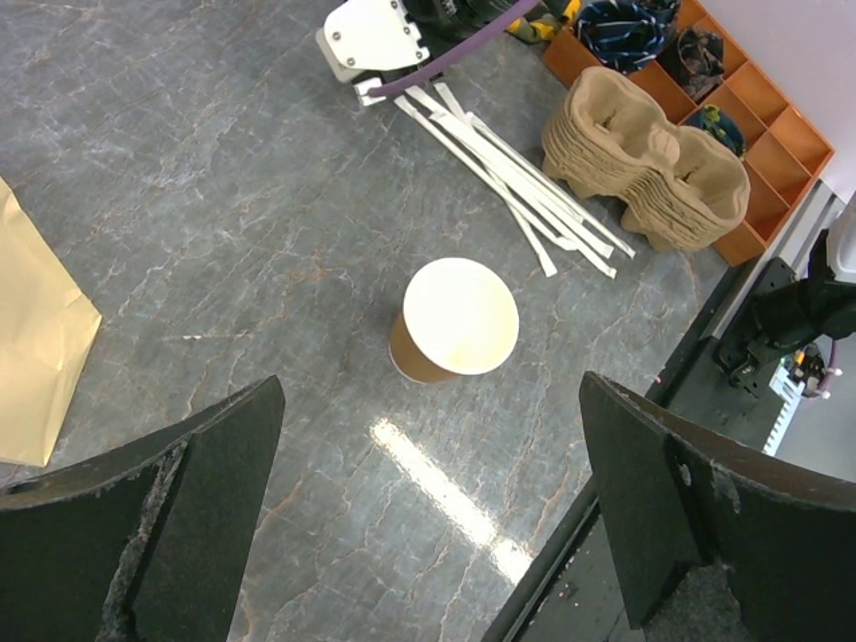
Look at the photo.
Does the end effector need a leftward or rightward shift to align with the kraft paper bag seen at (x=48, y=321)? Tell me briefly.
I'd say left.
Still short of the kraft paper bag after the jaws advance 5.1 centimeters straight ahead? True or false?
True
